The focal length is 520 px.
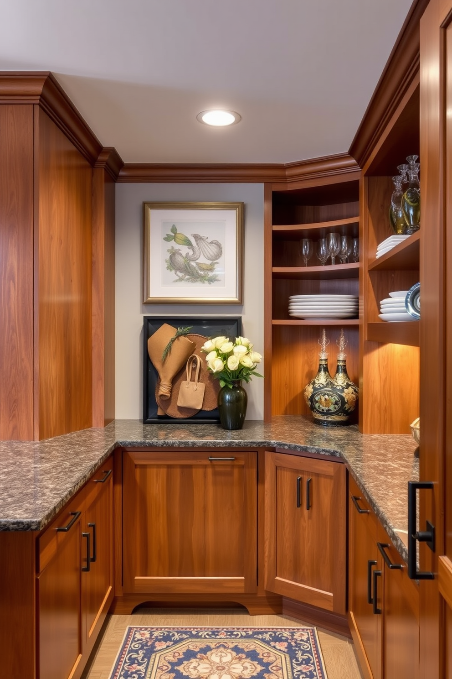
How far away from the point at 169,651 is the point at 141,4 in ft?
8.12

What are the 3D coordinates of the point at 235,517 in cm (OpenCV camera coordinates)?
(5, 88, 258)

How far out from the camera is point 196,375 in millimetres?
2986

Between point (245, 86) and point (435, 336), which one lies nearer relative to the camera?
point (435, 336)

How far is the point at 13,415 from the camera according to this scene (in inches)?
85.3

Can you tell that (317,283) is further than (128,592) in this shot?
Yes

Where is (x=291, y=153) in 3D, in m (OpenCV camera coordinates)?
(0.35, -0.99, 2.77)

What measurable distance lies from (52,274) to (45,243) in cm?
14

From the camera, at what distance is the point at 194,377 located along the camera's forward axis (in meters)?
2.99

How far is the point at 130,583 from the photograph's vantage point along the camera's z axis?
2.57 metres

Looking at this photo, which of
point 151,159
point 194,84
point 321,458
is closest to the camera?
point 194,84

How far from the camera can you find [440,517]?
104cm

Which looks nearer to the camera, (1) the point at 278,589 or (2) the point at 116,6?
(2) the point at 116,6

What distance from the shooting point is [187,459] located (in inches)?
100

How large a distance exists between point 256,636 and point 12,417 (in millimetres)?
1495

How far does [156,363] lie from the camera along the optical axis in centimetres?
301

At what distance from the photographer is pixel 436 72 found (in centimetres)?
108

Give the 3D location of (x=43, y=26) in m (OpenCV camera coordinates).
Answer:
(-0.59, -1.01, 1.67)

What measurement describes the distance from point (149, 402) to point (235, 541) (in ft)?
3.00

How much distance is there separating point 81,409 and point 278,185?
1658mm

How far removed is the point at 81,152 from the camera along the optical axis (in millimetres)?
2604

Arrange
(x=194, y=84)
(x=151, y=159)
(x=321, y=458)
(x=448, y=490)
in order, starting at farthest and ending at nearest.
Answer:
(x=151, y=159) > (x=321, y=458) > (x=194, y=84) > (x=448, y=490)

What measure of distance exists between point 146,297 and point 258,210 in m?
0.83
